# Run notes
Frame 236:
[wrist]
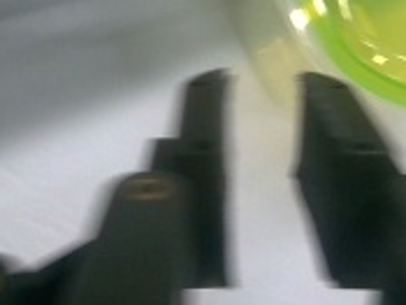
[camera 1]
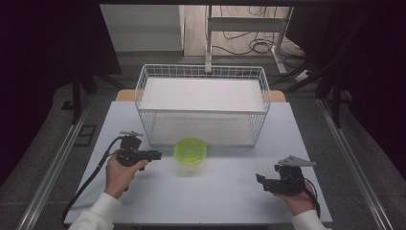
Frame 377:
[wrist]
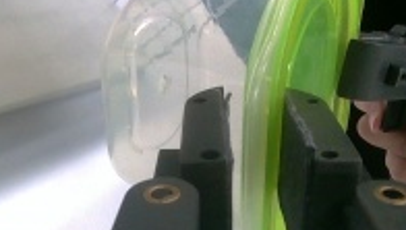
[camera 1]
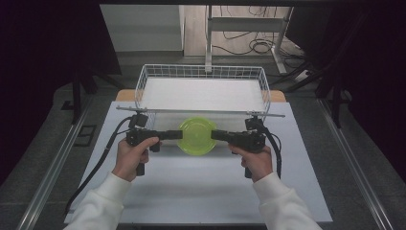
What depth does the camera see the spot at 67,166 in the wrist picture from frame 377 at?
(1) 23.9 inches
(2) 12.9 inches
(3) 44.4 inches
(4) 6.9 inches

(2) 12.9 inches

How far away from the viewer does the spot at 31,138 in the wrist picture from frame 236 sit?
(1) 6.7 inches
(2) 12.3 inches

(1) 6.7 inches

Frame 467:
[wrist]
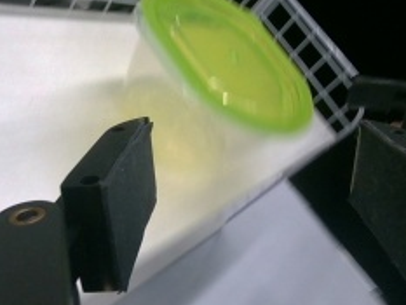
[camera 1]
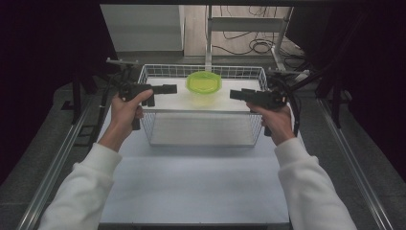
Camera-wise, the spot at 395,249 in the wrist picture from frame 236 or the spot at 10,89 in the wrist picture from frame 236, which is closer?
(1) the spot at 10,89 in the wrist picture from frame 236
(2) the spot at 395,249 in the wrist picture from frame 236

(2) the spot at 395,249 in the wrist picture from frame 236

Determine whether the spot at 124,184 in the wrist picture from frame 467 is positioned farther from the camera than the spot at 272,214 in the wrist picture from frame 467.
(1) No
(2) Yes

(1) No

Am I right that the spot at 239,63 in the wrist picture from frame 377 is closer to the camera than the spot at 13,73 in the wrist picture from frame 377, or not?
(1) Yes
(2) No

(1) Yes

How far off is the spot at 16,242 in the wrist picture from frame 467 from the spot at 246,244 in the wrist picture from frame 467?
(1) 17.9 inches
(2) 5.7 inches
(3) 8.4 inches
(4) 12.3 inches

(1) 17.9 inches

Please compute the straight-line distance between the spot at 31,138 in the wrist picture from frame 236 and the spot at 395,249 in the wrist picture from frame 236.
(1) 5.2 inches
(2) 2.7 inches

(1) 5.2 inches

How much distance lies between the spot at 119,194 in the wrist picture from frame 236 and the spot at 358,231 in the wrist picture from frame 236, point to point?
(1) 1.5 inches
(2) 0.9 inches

(1) 1.5 inches

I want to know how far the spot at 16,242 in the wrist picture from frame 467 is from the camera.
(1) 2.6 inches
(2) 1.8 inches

(1) 2.6 inches

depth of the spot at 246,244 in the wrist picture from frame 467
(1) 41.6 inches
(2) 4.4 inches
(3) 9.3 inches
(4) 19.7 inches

(4) 19.7 inches

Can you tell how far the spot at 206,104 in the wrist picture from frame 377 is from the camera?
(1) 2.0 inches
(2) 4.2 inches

(2) 4.2 inches

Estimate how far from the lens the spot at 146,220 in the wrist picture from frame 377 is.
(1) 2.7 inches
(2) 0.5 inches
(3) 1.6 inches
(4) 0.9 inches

(1) 2.7 inches

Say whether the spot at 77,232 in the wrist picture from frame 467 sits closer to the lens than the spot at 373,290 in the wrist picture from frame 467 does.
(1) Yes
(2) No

(1) Yes

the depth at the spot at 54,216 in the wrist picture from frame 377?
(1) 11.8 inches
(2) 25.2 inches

(1) 11.8 inches

